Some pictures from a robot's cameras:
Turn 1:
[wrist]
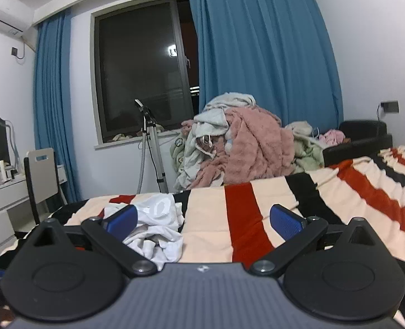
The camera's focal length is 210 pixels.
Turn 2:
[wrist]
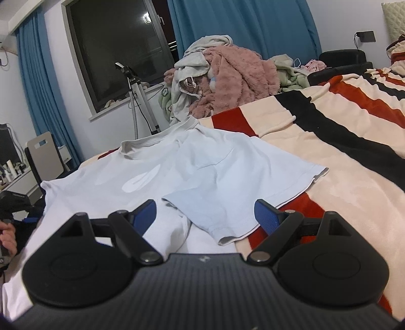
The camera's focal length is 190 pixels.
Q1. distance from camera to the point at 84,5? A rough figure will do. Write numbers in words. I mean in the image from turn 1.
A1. One hundred forty-five centimetres

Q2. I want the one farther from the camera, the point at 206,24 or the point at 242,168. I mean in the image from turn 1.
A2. The point at 206,24

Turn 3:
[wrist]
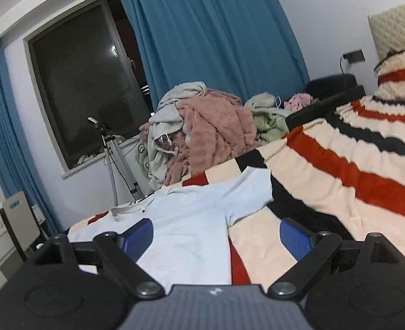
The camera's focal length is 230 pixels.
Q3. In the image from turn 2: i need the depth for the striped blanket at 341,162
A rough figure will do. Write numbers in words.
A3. Twenty-three centimetres

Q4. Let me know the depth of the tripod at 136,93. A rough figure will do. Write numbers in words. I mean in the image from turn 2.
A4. One hundred twenty-four centimetres

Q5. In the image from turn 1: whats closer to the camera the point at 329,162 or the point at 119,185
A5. The point at 329,162

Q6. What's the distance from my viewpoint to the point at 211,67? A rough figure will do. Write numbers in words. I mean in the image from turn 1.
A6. One hundred sixty-one centimetres

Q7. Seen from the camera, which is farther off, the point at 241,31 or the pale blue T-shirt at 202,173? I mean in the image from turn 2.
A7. The point at 241,31

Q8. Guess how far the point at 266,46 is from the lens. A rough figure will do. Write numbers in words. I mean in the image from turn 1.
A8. One hundred fifty-nine centimetres

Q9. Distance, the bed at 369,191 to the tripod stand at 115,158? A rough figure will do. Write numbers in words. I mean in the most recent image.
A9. One hundred fifty-five centimetres

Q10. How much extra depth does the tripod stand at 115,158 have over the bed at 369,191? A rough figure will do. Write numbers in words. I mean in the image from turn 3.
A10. One hundred twenty-one centimetres

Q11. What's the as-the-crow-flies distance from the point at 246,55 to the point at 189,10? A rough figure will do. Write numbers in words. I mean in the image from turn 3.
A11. Sixty-four centimetres

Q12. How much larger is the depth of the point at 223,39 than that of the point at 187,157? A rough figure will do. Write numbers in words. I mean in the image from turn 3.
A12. Thirty-three centimetres

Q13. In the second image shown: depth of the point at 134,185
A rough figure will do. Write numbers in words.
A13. Thirty-four centimetres

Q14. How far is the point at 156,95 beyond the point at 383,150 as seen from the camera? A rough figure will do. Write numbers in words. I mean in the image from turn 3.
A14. One hundred twenty-seven centimetres

